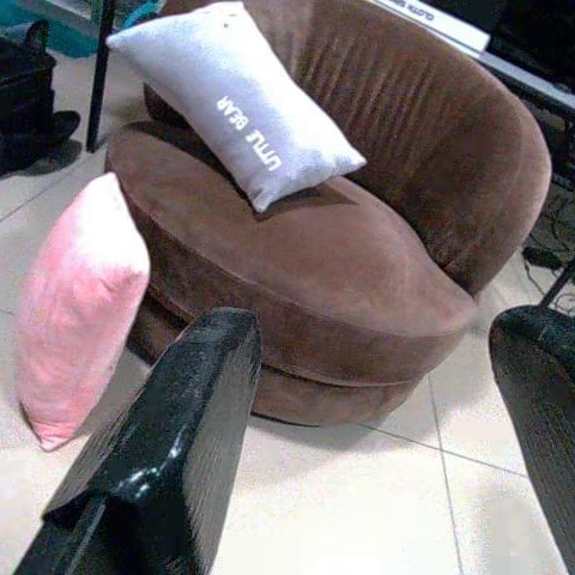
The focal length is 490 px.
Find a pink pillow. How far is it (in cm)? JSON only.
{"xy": [86, 282], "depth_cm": 64.3}
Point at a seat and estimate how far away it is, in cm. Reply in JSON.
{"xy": [359, 272], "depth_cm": 80.7}
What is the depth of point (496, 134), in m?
0.986
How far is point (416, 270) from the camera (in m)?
0.898
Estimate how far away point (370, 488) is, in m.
0.938
